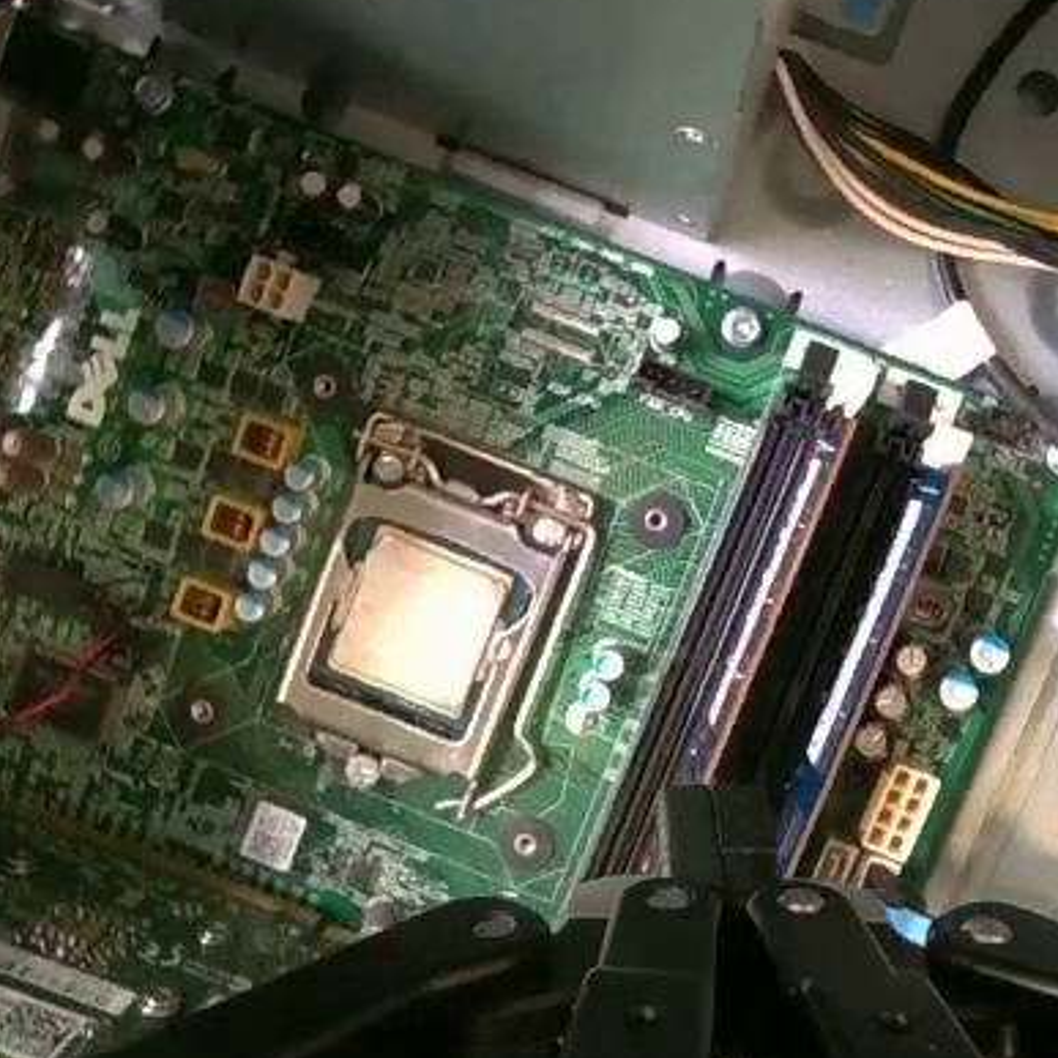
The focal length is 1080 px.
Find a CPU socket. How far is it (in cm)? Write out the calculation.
Pixel: (463, 550)
Endpoints: (376, 757), (491, 458)
Size in the image = sqrt((491 - 376)^2 + (757 - 458)^2) = 320 px
True size: about 6.8 cm
Depth = focal length * true size / size in the image = 1080 * 6.8 / 320 = 22.9 cm
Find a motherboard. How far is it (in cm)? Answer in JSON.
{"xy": [389, 526], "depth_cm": 22.4}
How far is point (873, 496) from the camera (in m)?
0.209
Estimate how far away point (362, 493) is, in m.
0.224
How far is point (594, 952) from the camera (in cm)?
11.4
